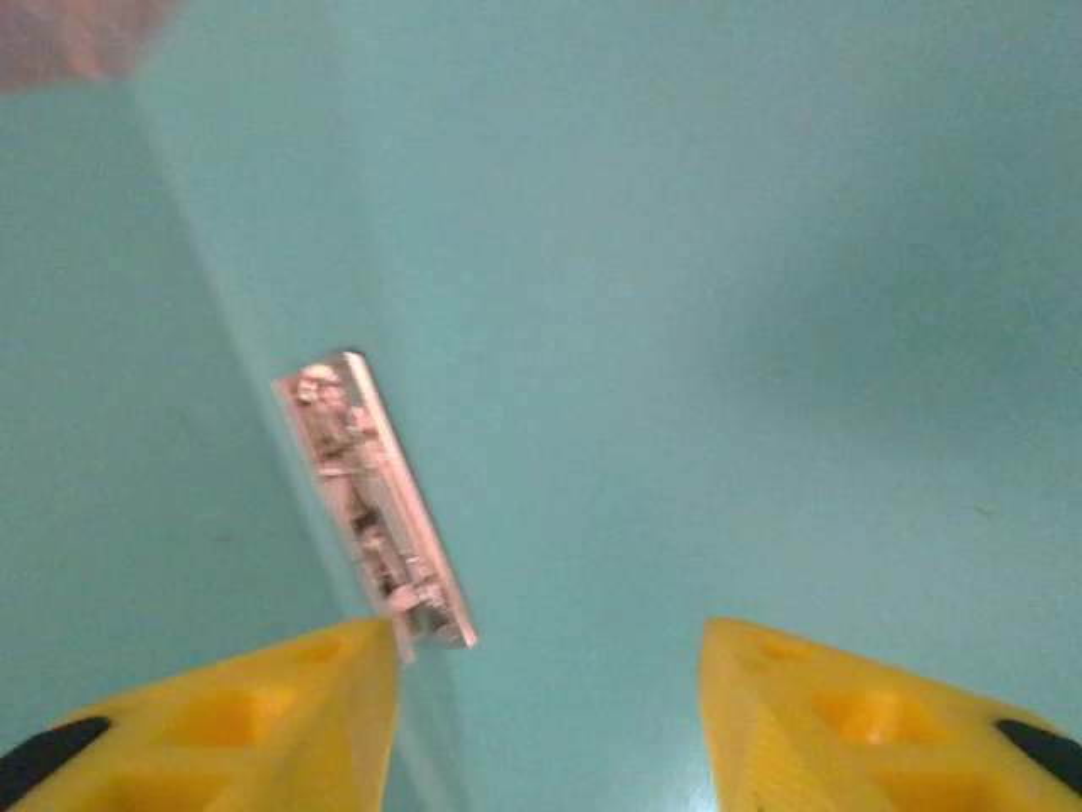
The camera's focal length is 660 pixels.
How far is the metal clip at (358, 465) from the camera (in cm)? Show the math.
Physical size ~ 9.3 cm
Opposite edges: (317, 364), (429, 634)
Size in pixels = sqrt((429 - 317)**2 + (634 - 364)**2) = 292 px
Distance from the camera = focal length * physical size / size in pixels = 660 * 9.3 / 292 = 21.0 cm
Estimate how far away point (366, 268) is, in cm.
17.3
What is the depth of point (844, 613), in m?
0.132
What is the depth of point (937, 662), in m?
0.125
